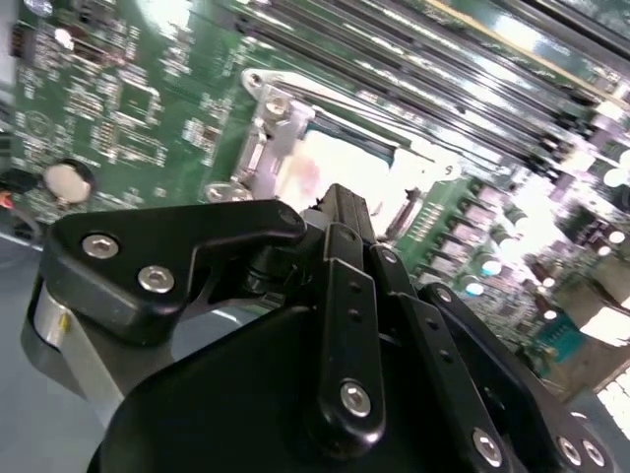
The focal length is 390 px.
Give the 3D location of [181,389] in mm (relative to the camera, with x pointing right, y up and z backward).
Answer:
(-21, -25, -61)

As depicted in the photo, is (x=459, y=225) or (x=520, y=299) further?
(x=520, y=299)

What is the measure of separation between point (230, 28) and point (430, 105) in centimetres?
8.7

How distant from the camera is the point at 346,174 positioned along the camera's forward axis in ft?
0.569

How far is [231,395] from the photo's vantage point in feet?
0.210

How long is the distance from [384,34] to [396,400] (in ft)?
0.434

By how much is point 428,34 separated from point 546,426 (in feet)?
0.445

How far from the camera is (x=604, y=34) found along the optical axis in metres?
0.148

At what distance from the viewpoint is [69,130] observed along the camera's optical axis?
177 millimetres

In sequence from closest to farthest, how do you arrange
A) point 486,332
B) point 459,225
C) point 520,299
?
point 486,332, point 459,225, point 520,299

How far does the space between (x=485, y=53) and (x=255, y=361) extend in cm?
14.7

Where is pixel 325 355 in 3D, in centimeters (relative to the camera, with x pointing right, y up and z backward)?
(0.2, -2.2, -7.0)

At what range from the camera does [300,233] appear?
0.114 metres

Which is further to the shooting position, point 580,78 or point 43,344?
point 580,78

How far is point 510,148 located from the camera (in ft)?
0.562

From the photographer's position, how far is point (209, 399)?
0.062m

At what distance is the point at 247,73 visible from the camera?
16.1 centimetres

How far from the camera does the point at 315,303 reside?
92 mm

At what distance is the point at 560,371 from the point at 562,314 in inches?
1.29

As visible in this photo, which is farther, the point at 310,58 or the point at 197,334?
the point at 197,334

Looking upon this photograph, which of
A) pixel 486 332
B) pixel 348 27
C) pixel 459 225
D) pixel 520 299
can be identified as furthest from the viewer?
pixel 520 299

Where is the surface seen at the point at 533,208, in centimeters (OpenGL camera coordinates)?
(10.6, 1.2, -18.7)
